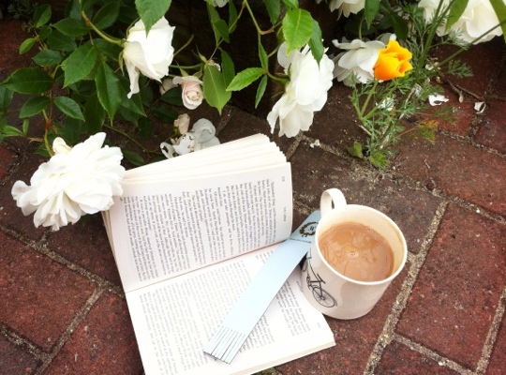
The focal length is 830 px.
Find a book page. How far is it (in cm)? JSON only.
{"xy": [198, 221], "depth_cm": 77.5}
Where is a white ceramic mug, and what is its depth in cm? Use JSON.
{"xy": [334, 281], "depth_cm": 71.0}
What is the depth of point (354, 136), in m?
0.91
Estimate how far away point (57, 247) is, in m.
0.83
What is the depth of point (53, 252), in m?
0.82
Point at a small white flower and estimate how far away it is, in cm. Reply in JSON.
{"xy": [72, 183], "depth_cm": 69.1}
